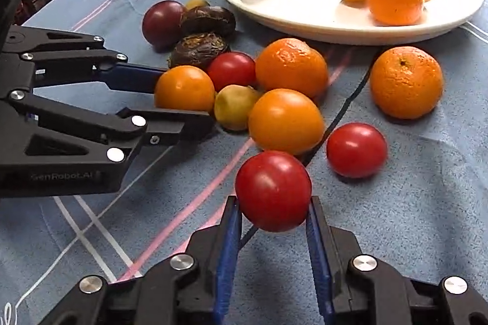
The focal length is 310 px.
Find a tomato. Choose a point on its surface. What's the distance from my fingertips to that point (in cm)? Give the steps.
Where the fingertips would meet: at (276, 212), depth: about 12.9 cm
Tomato: at (273, 190), depth: about 10.8 cm
Ahead = object depth - fingertip depth = 10.8 - 12.9 = -2.1 cm
Right of the fingertips: about -0.1 cm
Down from the fingertips: about -1.4 cm
Straight-line distance = sqrt(ahead^2 + right^2 + down^2) = sqrt((-2.1)^2 + (-0.1)^2 + (-1.4)^2) = 2.5 cm
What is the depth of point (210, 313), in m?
0.062
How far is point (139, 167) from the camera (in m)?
0.170
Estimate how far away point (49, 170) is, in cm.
8.9
